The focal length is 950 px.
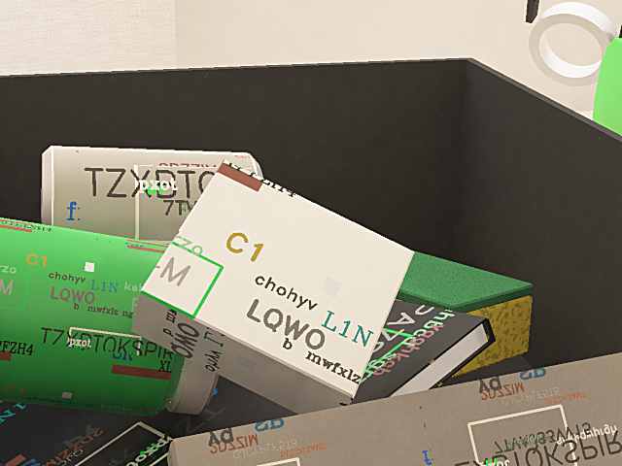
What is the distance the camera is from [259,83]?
636mm

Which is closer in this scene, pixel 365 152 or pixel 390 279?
pixel 390 279

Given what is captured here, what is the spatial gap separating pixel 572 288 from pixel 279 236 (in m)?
0.246

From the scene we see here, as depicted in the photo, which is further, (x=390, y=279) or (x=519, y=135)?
(x=519, y=135)

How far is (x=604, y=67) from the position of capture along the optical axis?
64.3 cm

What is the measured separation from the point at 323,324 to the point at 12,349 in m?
0.115

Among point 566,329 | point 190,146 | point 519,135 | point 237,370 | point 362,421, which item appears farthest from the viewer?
point 190,146

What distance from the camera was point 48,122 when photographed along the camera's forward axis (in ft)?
2.008

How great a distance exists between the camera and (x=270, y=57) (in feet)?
11.061

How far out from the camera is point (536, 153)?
57.5cm

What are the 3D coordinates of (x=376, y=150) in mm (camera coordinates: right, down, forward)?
(46, -58, 675)

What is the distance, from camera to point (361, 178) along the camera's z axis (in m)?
0.680

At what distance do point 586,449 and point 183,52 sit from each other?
127.13 inches

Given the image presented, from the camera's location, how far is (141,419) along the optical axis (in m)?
0.419

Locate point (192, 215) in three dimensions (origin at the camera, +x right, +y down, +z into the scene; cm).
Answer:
(-4.4, -0.7, 35.8)

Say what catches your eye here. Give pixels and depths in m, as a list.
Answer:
- box (272,292): 0.347 m

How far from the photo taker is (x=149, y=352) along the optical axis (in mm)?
365

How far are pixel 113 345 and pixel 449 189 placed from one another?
0.391m
